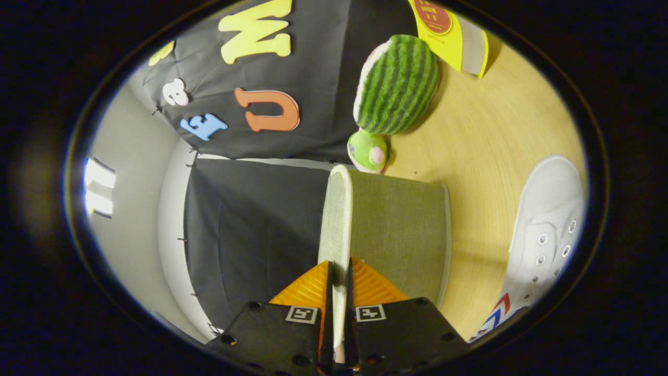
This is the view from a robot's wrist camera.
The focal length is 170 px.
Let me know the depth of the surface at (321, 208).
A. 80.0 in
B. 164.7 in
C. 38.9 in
C. 38.9 in
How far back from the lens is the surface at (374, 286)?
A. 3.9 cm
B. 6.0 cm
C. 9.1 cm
C. 9.1 cm
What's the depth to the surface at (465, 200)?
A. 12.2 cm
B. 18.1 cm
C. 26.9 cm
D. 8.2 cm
B. 18.1 cm
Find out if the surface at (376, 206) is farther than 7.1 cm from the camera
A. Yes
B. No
A. Yes
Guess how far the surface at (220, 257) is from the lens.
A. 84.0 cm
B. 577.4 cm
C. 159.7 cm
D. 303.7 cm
A. 84.0 cm
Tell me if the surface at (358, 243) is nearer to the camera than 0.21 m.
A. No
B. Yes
B. Yes
